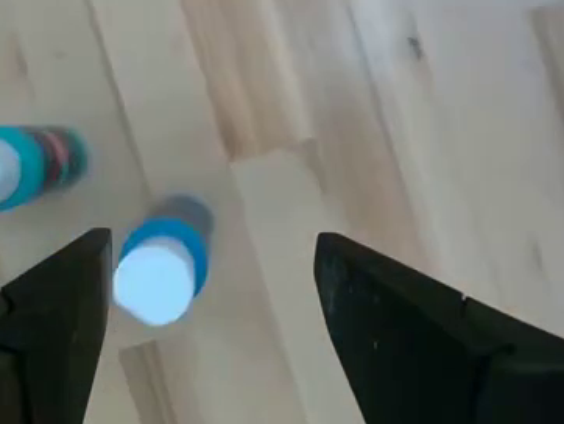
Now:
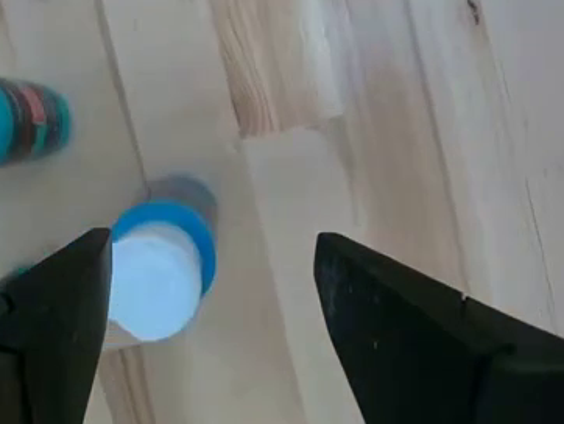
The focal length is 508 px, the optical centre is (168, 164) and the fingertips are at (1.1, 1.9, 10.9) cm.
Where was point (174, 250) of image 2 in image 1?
[173, 258]
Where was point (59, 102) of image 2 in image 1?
[77, 138]
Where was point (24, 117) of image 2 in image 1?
[52, 158]
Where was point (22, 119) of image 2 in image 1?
[50, 159]
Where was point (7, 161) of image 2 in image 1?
[40, 193]
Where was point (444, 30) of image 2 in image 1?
[392, 64]
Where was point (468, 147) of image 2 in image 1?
[419, 159]
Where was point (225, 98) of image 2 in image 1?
[213, 129]
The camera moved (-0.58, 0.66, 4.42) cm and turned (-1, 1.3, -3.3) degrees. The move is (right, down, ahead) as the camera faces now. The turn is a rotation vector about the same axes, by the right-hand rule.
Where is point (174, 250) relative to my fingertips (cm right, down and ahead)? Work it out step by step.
Same point in image 1: (173, 258)
Lens distortion: small
Corrected for the turn = (173, 258) rotated by (1, -1.3, 3.3) degrees = (156, 249)
Parallax in x = 156 - 174 = -18 px
Pixels from centre = 156 - 168 = -12 px
Depth = (focal length * move right - pixels from centre * move ahead) / parallax = (508 * (-0.58) - (-12) * 4.42) / (-18) = (-294.64 - (-53.04)) / (-18) = -241.6 / (-18) = 13.4 cm
Right of the camera = (x - centre x) * depth / focal length = (174 - 168) * 13.4 / 508 = 0.2 cm
Down from the camera = (y - centre y) * depth / focal length = (250 - 164) * 13.4 / 508 = 2.3 cm
From the fingertips = (right, down, depth) - fingertips = (0.2, 2.3, 13.4) - (1.1, 1.9, 10.9) = (-0.9, 0.4, 2.5) cm
Between the fingers? no
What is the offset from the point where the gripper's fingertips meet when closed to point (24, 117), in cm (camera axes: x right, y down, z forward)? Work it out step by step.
Same point in image 1: (52, 158)
Lens distortion: small
Corrected for the turn = (52, 158) rotated by (1, -1.3, 3.3) degrees = (41, 142)
Parallax in y = 142 - 117 = 25 px
Pixels from centre = 142 - 164 = -22 px
Depth = (focal length * move down - pixels from centre * move ahead) / parallax = (508 * 0.66 - (-22) * 4.42) / 25 = (335.28 - (-97.24)) / 25 = 432.52 / 25 = 17.3 cm
Right of the camera = (x - centre x) * depth / focal length = (24 - 168) * 17.3 / 508 = -4.9 cm
Down from the camera = (y - centre y) * depth / focal length = (117 - 164) * 17.3 / 508 = -1.6 cm
From the fingertips = (right, down, depth) - fingertips = (-4.9, -1.6, 17.3) - (1.1, 1.9, 10.9) = (-6.0, -3.5, 6.4) cm
Between the fingers? no
